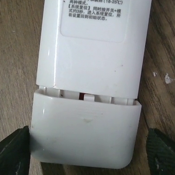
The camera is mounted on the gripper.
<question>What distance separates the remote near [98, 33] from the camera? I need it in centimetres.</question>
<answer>It's roughly 8.7 cm from the lens.</answer>
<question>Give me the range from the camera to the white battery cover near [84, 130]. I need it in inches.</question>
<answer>The camera is 3.5 in from the white battery cover near [84, 130].</answer>
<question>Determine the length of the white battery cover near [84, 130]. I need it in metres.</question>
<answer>Roughly 0.055 m.</answer>
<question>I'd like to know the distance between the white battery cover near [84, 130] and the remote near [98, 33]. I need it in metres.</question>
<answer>approx 0.048 m</answer>
